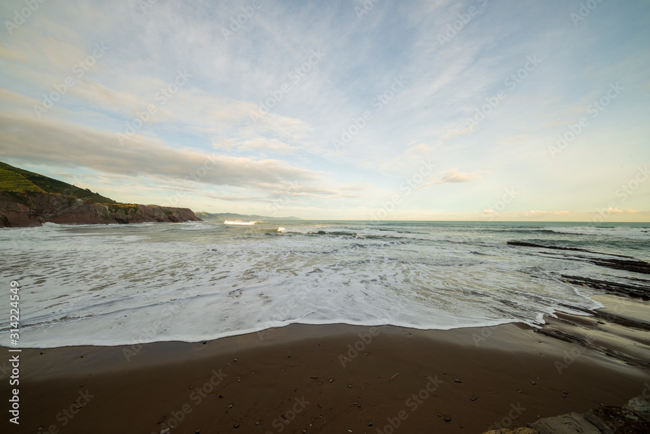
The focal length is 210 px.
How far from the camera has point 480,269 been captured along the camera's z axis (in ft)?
34.2

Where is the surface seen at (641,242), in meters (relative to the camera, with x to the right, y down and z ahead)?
(34.45, 2.79, 22.89)

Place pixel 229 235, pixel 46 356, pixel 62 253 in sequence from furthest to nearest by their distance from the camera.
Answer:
pixel 229 235 > pixel 62 253 > pixel 46 356

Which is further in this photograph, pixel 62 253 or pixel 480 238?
pixel 480 238

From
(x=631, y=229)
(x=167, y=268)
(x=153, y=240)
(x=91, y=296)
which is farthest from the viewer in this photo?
(x=631, y=229)

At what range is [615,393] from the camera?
9.68ft

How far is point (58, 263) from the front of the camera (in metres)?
9.02

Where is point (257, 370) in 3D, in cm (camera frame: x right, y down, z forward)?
(-105, 236, 325)

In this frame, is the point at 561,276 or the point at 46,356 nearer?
the point at 46,356

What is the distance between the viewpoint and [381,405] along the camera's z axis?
8.61 ft

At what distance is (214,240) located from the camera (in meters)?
19.2

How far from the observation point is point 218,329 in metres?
4.47

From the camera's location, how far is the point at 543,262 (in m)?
12.5

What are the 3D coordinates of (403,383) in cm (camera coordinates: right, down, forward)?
(114, 240, 303)

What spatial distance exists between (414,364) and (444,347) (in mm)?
949

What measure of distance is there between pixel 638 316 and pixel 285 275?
10.4 meters

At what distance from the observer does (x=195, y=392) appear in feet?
9.27

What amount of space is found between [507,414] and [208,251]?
47.8 ft

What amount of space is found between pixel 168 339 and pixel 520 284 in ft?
37.2

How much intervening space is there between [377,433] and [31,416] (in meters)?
3.97

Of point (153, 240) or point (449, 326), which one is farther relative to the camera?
point (153, 240)

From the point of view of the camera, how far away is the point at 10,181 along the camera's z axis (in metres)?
31.5

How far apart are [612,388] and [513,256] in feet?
46.1
